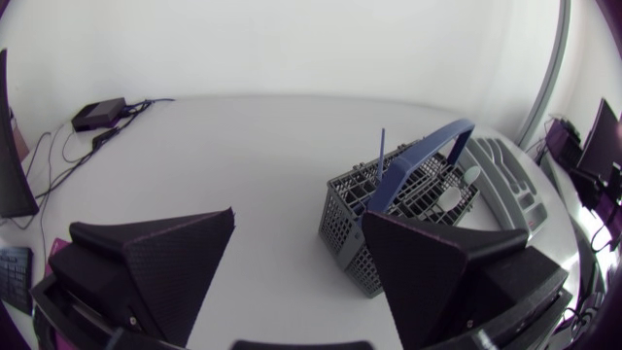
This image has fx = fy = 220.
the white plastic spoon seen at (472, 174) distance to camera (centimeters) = 27.1
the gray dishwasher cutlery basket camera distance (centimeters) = 29.5
